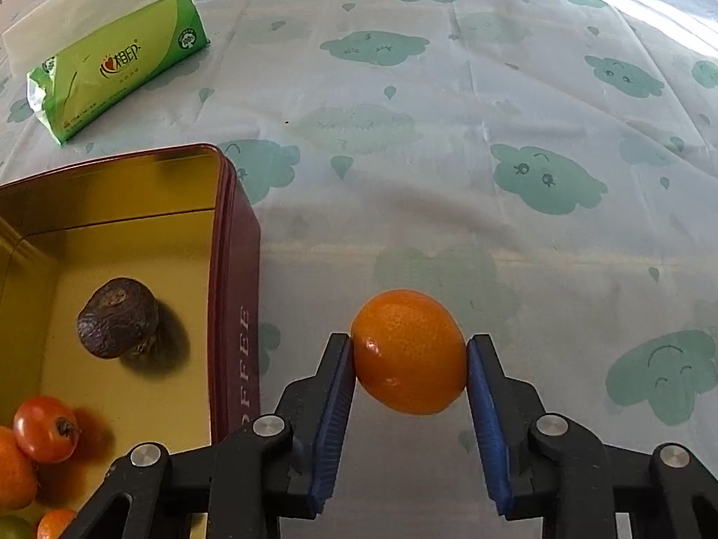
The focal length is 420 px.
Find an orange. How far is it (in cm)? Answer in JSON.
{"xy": [408, 343], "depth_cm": 10.5}
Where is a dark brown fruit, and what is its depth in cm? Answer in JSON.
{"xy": [117, 322], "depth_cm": 13.3}
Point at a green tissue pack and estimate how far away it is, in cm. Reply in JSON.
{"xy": [79, 79], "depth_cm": 19.4}
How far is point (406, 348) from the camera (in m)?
0.105
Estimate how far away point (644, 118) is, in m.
0.248
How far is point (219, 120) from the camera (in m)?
0.222
